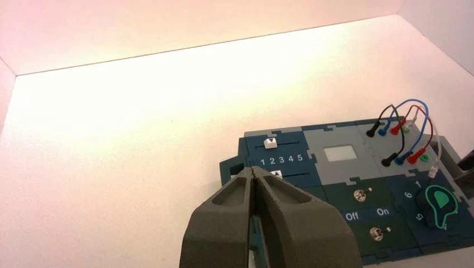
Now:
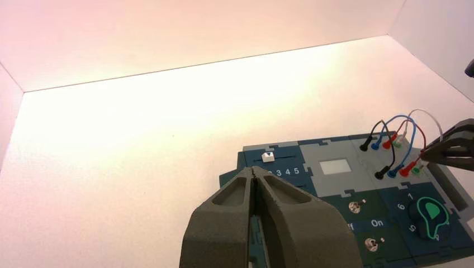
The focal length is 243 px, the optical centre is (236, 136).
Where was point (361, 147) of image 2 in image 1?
[368, 133]
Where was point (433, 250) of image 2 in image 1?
[440, 239]
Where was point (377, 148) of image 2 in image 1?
[384, 134]
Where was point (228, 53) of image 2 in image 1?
[229, 33]
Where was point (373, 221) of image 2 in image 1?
[379, 210]
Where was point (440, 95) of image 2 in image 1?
[450, 78]
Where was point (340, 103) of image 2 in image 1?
[345, 87]
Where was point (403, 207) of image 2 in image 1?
[410, 196]
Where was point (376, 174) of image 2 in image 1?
[383, 161]
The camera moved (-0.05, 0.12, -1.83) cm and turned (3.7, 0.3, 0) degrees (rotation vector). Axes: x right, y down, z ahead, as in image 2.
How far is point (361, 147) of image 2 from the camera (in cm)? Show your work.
Same point in image 1: (368, 133)
Lens distortion: small
Corrected for the turn = (368, 133) rotated by (-3.7, -0.3, 0) degrees = (367, 149)
Disparity in x = 367 - 361 = 6 px, too small to triangulate
Depth: about 42.8 cm
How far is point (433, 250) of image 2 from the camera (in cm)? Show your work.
Same point in image 1: (440, 239)
Lens distortion: small
Corrected for the turn = (440, 239) rotated by (-3.7, -0.3, 0) degrees = (444, 258)
Disparity in x = 444 - 433 = 11 px
Pixels from centre = 444 - 236 = 208 px
Depth = (focal length * move right - pixels from centre * move ahead) / disparity = (243 * (-0.05) - 208 * (-1.83)) / 11 = (-12.15 - (-380.64)) / 11 = 368.49 / 11 = 33.5 cm
